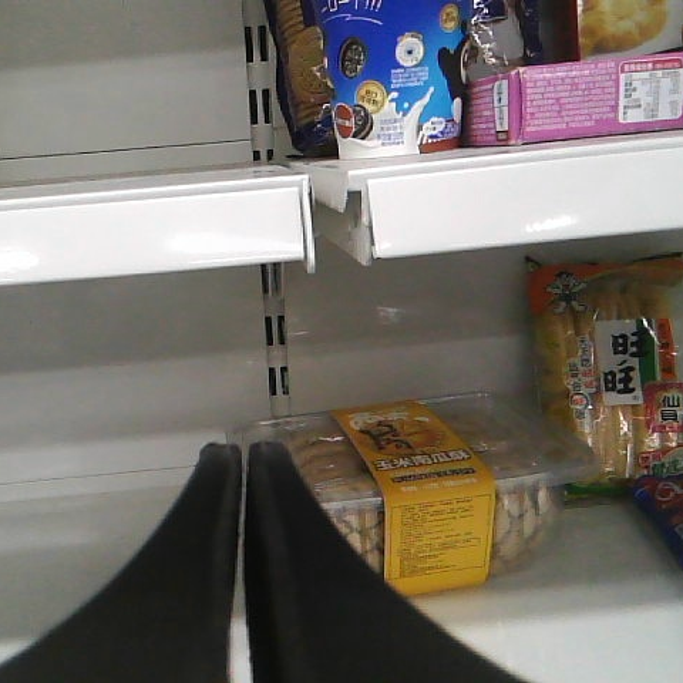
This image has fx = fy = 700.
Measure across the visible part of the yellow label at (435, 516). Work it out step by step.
Physical size: about 15.2 cm
Endpoints: (399, 402), (458, 587)
Apparent size = sqrt((458 - 399)^2 + (587 - 402)^2) = 194 px
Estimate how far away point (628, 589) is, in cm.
47.8
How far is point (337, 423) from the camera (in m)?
0.570
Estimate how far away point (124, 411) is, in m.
0.670
